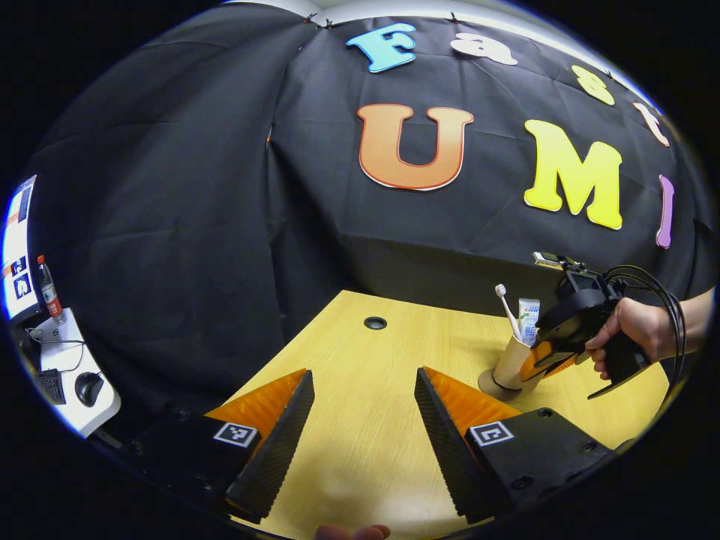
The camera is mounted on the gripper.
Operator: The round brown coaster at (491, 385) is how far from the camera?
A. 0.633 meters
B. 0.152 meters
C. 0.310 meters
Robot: C
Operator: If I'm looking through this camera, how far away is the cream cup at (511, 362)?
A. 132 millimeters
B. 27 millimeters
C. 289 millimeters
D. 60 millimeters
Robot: C
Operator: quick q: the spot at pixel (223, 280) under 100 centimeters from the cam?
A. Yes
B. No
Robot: A
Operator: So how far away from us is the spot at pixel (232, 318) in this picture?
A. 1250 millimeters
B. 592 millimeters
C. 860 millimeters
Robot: B
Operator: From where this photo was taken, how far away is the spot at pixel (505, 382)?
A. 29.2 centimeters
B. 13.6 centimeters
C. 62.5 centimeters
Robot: A
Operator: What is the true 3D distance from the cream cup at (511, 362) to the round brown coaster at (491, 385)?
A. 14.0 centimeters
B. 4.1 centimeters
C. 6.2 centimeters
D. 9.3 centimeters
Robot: C
